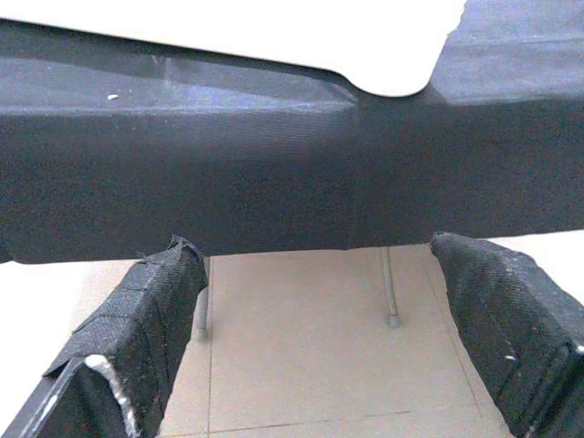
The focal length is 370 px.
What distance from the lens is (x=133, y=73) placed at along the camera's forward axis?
0.232 m

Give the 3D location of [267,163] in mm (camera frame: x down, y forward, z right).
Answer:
(-33, 225, -17)

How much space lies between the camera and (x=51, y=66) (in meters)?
0.232

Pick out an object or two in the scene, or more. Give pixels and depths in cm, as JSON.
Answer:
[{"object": "hanging cloth", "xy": [273, 172], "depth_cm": 22.9}]

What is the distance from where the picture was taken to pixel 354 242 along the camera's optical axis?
10.65 inches

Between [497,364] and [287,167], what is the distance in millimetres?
171

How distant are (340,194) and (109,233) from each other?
0.513ft

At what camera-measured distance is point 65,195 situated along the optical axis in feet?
0.754

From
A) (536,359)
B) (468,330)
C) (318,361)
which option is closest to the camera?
(536,359)

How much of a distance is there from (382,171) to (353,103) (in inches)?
1.79

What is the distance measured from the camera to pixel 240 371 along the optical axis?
77.9 centimetres

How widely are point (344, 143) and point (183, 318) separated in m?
0.161

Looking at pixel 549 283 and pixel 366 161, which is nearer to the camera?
pixel 549 283

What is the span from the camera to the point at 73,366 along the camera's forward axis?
0.057 metres

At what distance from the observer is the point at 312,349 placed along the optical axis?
806 millimetres

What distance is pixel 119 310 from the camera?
2.68 inches

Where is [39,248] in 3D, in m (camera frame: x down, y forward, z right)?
(0.021, 0.253, -0.176)

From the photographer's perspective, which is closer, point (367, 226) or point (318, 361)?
point (367, 226)
